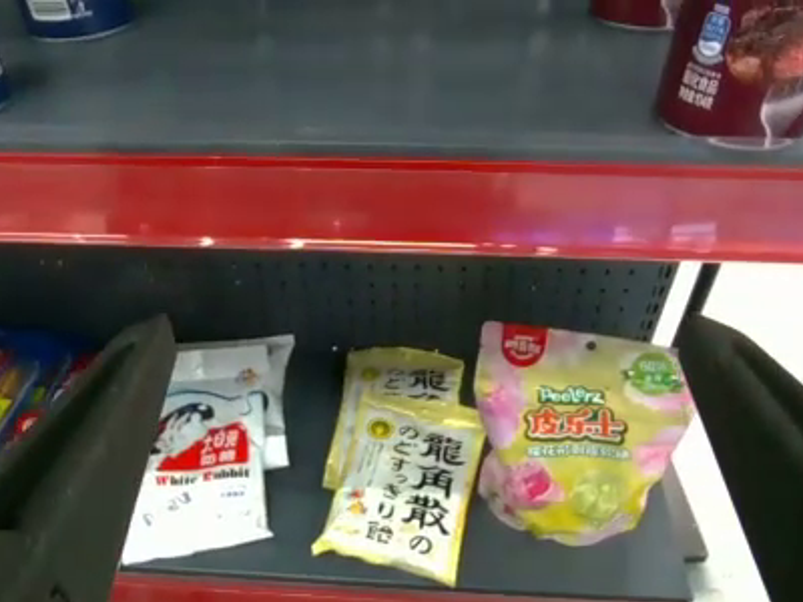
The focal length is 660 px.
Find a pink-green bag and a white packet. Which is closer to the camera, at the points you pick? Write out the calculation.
Pink-green bag: at (577, 434), depth ≈ 56.1 cm
White packet: at (205, 472), depth ≈ 64.2 cm
Comparison: 56.1 < 64.2
Closer: pink-green bag
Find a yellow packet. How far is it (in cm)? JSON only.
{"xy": [406, 462], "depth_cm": 66.4}
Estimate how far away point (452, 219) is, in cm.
28.5
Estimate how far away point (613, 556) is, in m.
0.62
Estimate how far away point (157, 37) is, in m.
0.41
